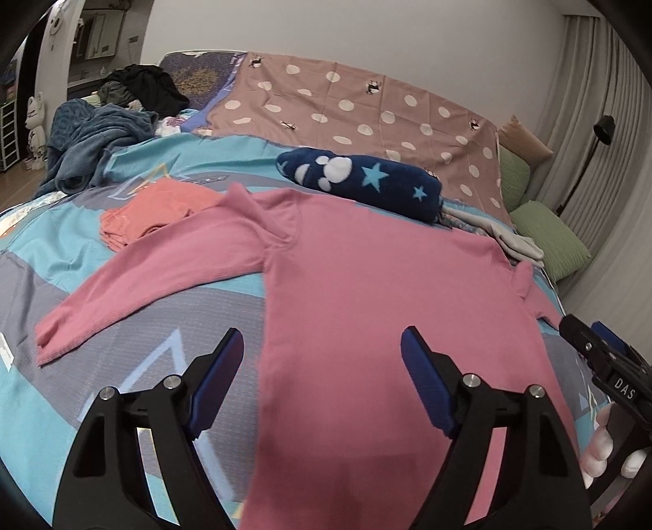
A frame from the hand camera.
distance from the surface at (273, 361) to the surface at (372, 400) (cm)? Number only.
7.6
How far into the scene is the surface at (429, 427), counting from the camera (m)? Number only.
0.148
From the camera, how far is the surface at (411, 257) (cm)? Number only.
31.8
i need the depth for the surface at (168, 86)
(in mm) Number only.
750
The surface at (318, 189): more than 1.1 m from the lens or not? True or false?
False
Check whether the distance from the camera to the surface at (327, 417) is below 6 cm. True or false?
False
